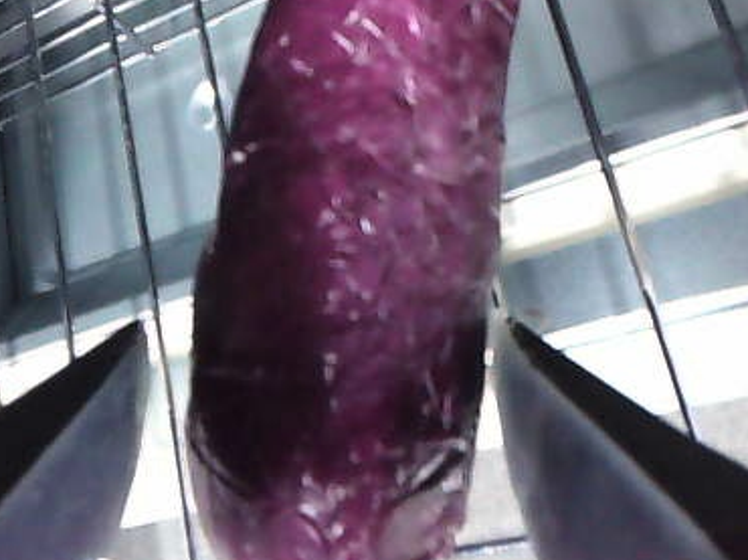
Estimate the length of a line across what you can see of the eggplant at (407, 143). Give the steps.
Actual size ≈ 3.4 cm
Opposite edges: (234, 120), (502, 157)
Size in pixels = sqrt((502 - 234)^2 + (157 - 120)^2) = 271 px
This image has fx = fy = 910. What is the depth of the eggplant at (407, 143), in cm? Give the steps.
Distance = focal length * actual size / size in pixels = 910 * 3.4 / 271 = 11.4 cm
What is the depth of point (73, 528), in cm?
10.1
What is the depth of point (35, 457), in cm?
9.0
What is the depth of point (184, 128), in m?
0.260
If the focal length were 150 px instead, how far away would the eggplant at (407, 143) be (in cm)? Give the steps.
Distance = focal length * actual size / size in pixels = 150 * 3.4 / 271 = 1.9 cm
